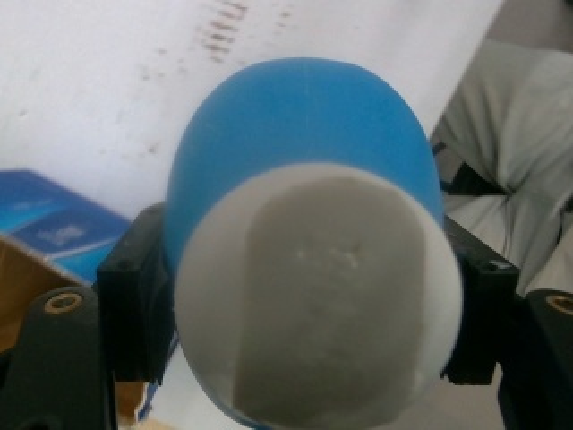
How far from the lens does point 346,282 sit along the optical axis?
6.5cm

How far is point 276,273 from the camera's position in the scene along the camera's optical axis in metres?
0.06

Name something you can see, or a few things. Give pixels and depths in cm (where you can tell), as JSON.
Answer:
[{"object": "round white cap", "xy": [319, 296], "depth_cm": 6.4}, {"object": "bottle", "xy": [301, 115]}]

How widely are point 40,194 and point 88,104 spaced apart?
11.2 cm

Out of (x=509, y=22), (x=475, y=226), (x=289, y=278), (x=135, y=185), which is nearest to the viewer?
(x=289, y=278)

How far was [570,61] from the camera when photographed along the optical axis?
0.52 m

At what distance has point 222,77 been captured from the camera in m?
0.40

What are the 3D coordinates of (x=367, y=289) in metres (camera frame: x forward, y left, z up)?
(0.065, -0.013, -0.012)

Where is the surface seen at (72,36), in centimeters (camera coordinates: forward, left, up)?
(39.4, 22.9, 19.1)

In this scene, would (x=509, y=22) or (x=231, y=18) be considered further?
(x=509, y=22)

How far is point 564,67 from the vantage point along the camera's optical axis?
51.4cm

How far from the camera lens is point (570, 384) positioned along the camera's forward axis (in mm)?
59

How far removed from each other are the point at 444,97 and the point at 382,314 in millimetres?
387

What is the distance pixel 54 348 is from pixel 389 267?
56 mm

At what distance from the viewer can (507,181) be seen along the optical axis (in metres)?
0.58

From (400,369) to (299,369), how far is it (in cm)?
1.7

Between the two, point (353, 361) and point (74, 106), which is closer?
point (353, 361)

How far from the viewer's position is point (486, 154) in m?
0.57
